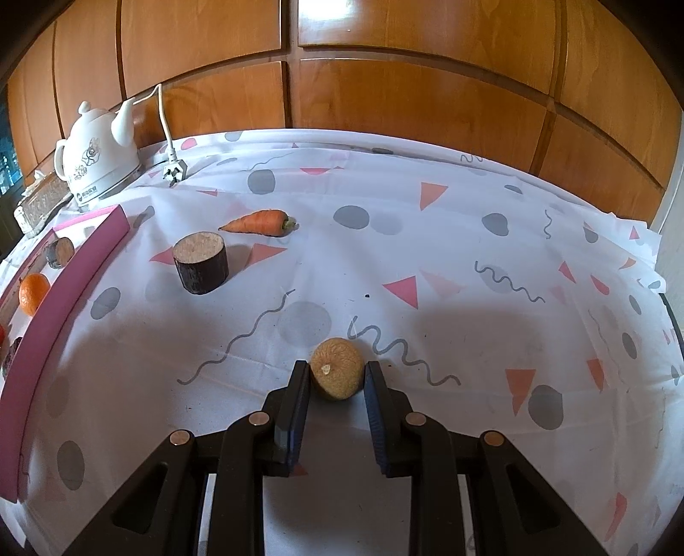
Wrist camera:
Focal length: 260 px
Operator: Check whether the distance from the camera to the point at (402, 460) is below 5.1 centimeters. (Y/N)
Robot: N
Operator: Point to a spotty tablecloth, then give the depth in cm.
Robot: (449, 257), 19.1 centimeters
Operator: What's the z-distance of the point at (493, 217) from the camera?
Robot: Roughly 21.4 centimeters
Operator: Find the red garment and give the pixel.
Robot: Not in frame
